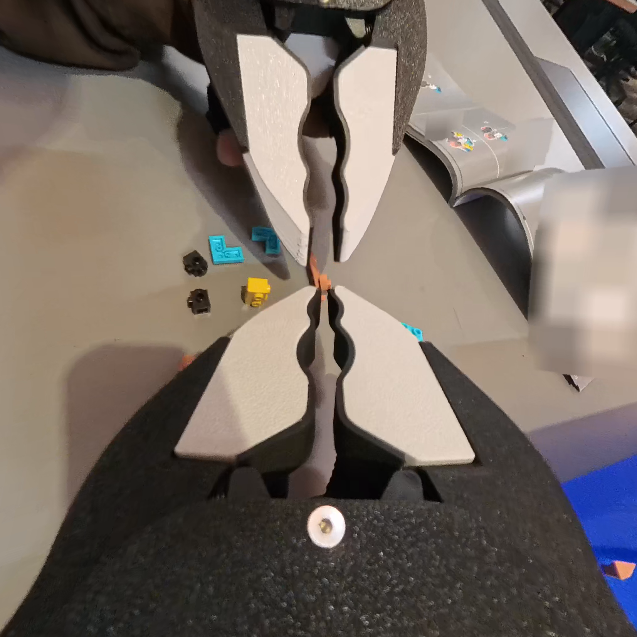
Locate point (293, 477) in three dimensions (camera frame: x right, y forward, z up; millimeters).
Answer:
(-11, 145, -73)

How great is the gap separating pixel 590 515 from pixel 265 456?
0.419ft

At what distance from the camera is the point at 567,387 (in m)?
0.219

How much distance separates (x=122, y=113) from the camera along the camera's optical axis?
187mm

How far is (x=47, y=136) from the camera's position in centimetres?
16.7

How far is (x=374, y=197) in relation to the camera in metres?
0.145

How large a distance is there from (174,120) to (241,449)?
215mm

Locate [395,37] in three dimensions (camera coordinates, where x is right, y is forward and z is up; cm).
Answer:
(3.2, 12.6, 11.8)

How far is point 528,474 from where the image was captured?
62 mm

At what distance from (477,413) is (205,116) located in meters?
0.234

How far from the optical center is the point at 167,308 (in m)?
0.155

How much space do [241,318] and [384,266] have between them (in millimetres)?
102

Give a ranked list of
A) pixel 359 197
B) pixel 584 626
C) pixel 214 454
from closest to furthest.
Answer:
pixel 584 626
pixel 214 454
pixel 359 197

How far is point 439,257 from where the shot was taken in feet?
0.745

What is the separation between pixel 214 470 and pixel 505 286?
0.813ft

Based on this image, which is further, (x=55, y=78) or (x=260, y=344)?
(x=55, y=78)

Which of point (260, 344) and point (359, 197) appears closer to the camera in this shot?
point (260, 344)

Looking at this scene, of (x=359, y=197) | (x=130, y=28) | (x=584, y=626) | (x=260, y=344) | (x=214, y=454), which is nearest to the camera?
(x=584, y=626)

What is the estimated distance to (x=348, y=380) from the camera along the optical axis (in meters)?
0.082

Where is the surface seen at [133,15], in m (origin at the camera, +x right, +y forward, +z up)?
(-0.099, 0.165, 0.163)

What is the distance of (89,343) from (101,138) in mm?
121

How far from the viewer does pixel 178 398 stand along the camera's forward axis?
0.253 ft
